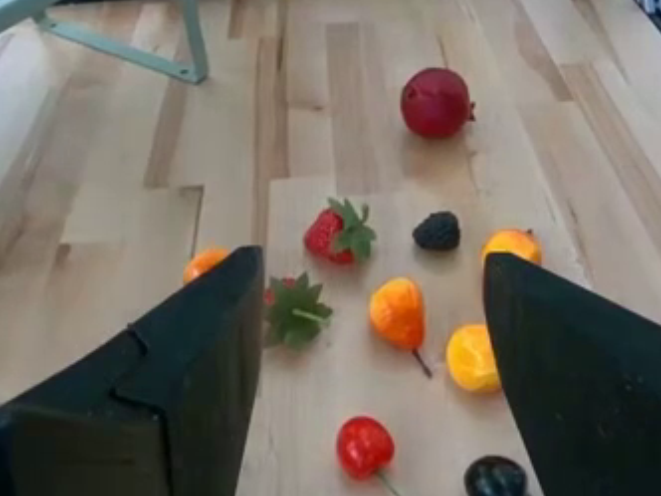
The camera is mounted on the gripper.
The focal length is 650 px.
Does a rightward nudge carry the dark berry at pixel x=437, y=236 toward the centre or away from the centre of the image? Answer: away from the centre
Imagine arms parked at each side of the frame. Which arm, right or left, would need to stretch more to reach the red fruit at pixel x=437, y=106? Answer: left
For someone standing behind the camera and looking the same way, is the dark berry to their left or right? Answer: right
